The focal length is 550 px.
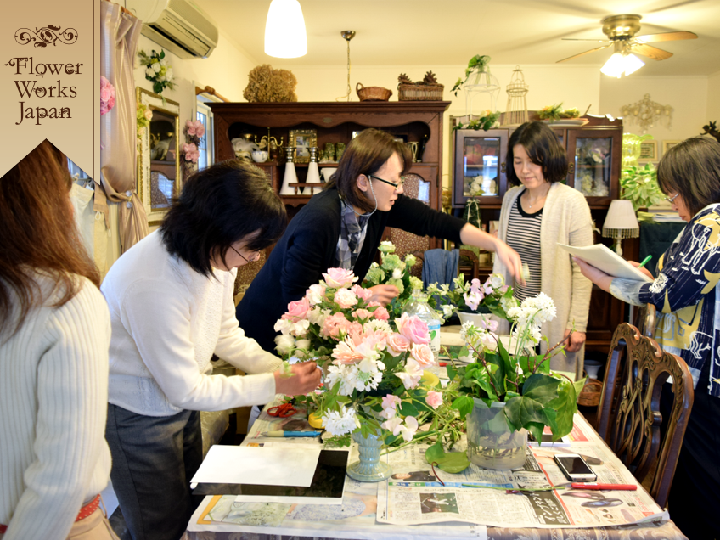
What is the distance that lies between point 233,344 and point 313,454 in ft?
1.68

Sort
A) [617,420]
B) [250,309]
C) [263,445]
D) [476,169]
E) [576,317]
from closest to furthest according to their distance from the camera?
[263,445] → [617,420] → [250,309] → [576,317] → [476,169]

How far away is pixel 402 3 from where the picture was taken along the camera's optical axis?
3.86m

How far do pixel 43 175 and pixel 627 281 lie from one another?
1872 mm

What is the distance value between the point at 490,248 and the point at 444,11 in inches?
105

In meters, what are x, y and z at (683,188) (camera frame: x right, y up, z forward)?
(1.08, 0.27, 1.82)

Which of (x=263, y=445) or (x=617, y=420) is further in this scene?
(x=617, y=420)

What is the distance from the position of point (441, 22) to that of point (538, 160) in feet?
7.56

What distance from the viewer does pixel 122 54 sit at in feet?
8.44

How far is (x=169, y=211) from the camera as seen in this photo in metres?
1.31

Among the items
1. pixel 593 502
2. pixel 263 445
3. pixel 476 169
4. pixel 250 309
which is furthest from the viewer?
pixel 476 169

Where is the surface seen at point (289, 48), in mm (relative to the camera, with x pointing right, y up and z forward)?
(-302, 954, 2386)

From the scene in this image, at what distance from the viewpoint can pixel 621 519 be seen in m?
1.03

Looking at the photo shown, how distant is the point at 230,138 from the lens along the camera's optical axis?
4406mm

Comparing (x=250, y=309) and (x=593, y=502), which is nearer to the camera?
(x=593, y=502)

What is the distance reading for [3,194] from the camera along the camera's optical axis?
30.9 inches

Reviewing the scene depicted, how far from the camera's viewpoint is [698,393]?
1703 mm

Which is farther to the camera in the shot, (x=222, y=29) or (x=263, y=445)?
(x=222, y=29)

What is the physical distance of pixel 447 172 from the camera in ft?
18.8

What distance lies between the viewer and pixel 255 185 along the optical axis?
1261mm

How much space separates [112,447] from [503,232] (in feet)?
6.72

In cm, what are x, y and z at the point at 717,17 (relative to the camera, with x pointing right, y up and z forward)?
(271, 192, 413)

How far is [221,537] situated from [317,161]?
143 inches
